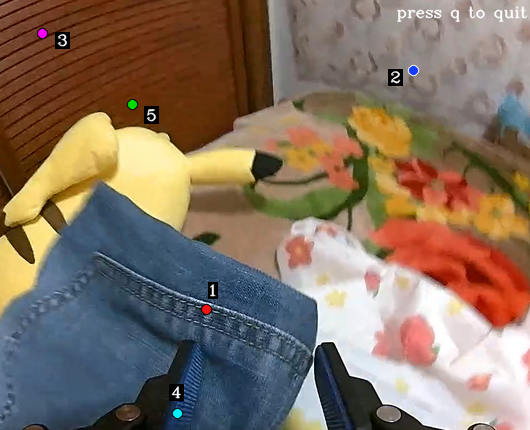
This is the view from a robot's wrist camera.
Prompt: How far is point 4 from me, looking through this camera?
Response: 7 cm

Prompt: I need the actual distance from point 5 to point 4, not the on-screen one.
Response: 62 cm

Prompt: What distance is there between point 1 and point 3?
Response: 53 cm

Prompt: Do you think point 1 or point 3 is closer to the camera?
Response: point 1

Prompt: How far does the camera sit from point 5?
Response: 58 cm

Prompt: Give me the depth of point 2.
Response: 138 cm

